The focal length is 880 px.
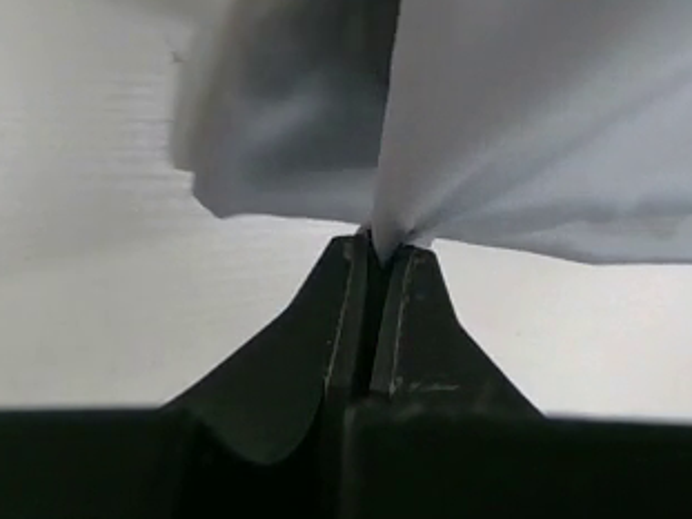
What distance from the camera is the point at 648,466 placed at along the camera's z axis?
1.31 inches

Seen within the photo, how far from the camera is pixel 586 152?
0.250 m

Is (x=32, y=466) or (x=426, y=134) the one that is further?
(x=426, y=134)

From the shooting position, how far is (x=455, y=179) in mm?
229

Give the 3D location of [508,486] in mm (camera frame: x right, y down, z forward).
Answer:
(6, 8, 33)

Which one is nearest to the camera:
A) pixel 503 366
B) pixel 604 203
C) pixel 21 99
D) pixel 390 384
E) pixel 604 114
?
pixel 390 384

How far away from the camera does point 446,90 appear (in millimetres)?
214

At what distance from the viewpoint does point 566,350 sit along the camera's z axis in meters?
0.317

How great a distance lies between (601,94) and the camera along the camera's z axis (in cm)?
23.6

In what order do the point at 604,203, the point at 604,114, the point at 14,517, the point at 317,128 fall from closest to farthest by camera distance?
the point at 14,517, the point at 317,128, the point at 604,114, the point at 604,203

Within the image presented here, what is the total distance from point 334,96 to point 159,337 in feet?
0.246

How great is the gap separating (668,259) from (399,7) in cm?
16.6

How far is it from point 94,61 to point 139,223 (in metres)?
0.042

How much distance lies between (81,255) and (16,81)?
4.5 cm

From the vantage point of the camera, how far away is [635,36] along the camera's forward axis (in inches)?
9.01

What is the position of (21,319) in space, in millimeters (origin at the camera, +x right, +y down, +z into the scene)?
(-72, 13, 204)

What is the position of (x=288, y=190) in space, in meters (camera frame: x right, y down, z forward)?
(-0.014, -0.017, 0.213)

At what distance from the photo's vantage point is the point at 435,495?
3.3 centimetres

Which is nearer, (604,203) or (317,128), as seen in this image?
(317,128)

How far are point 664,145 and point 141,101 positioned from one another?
163 millimetres

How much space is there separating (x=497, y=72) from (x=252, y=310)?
89 mm

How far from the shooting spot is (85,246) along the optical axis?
200 millimetres

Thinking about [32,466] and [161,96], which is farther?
[161,96]
